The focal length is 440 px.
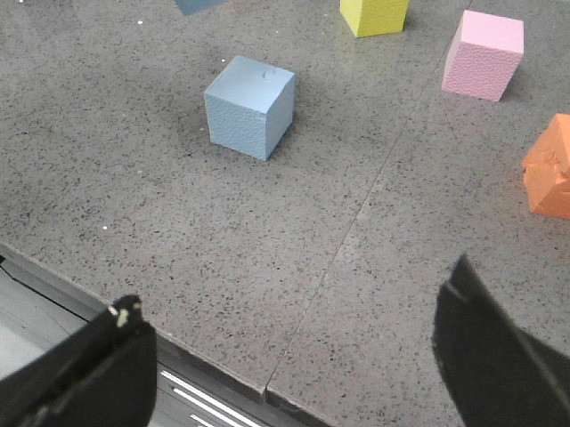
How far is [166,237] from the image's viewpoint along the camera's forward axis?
1.164 ft

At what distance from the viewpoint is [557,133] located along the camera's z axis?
356 mm

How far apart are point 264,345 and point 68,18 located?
475 mm

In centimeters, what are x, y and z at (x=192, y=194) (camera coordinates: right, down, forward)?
(-7.8, -0.8, 38.2)

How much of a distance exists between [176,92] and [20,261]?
22.0cm

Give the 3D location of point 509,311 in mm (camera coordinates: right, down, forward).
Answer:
(167, 80, 324)

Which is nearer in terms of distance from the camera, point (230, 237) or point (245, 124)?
point (230, 237)

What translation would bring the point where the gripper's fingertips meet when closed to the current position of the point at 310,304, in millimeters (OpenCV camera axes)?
(18, 43, 207)

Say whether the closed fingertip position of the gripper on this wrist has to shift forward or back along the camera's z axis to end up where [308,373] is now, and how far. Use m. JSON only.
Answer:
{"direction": "forward", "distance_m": 0.177}

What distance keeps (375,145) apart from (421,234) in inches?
4.12

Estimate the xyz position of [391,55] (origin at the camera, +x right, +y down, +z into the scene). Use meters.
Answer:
(0.127, -0.172, 0.512)

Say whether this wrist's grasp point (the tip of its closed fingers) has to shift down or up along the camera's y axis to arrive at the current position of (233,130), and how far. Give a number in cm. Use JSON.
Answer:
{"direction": "up", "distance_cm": 9.7}

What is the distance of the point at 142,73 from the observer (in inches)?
18.93

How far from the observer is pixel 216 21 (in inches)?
21.51

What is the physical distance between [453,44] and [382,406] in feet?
1.216

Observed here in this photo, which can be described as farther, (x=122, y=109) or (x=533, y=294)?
(x=122, y=109)

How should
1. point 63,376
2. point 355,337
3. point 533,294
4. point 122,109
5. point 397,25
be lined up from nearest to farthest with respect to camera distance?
point 63,376
point 355,337
point 533,294
point 122,109
point 397,25

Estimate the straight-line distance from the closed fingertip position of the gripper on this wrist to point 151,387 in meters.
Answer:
0.041

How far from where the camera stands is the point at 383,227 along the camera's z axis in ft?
1.201

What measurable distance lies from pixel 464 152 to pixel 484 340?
365 mm

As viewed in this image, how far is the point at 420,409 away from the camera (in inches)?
11.11

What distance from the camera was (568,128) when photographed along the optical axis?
353mm

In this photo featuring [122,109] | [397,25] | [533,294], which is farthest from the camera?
[397,25]

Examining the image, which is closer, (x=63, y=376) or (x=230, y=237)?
(x=63, y=376)

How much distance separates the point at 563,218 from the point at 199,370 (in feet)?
1.071

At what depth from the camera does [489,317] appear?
0.307 ft

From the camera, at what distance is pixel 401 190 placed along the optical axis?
39.0 centimetres
